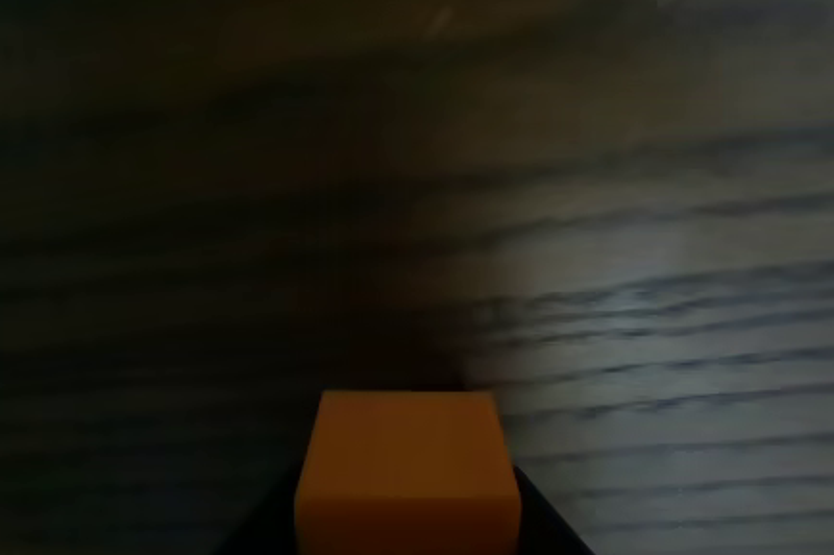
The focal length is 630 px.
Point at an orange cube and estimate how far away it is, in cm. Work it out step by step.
Position in the image: (408, 506)
Edges: (296, 503), (519, 503)
Apparent span = 519 - 296 = 223 px
Actual span ≈ 2.5 cm
Depth = focal length · actual span / apparent span = 630 · 2.5 / 223 = 7.1 cm
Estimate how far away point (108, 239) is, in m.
0.091
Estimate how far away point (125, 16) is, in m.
0.084
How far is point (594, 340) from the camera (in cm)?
9.8
